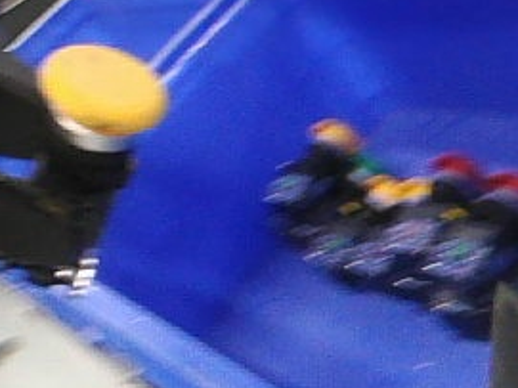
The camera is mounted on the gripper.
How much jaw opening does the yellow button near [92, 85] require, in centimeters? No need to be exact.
4 cm
